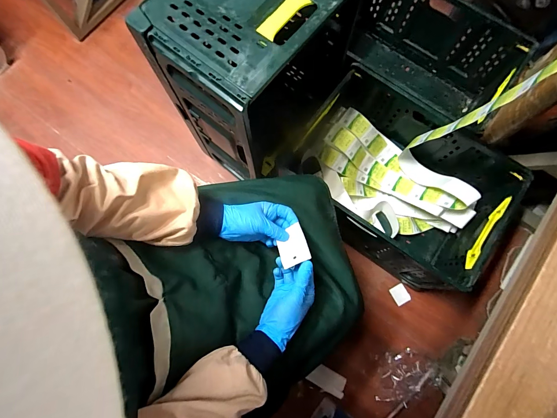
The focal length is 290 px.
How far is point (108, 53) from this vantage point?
119.0cm

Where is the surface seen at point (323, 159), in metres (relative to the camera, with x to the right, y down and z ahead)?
(0.154, -0.167, 0.991)

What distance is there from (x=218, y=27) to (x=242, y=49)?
0.219 ft

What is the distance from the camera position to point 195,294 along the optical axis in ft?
1.36

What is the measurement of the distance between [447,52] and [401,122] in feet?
1.25

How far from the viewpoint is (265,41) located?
0.54m

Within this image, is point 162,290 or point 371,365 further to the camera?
point 371,365

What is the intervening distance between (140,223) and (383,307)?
85.5cm

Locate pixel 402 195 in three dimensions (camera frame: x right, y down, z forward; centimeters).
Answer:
(42.8, -4.8, 100.2)

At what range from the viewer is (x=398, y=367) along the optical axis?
0.92m

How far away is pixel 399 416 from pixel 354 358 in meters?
0.20

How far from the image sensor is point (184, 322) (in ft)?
1.27

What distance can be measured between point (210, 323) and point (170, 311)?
58 millimetres

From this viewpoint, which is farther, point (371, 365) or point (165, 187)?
point (371, 365)

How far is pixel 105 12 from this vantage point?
125.6 cm

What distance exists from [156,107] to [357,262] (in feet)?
3.18

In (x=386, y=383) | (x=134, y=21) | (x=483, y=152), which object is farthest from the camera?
(x=386, y=383)

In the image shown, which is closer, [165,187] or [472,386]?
[472,386]

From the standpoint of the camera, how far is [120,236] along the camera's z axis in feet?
1.38

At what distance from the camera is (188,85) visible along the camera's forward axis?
62.0 cm

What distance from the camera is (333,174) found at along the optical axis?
997mm

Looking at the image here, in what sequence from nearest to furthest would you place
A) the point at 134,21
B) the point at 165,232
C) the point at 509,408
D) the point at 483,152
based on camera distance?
the point at 509,408 < the point at 165,232 < the point at 134,21 < the point at 483,152

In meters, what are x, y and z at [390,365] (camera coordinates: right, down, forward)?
(0.356, 0.495, 0.921)
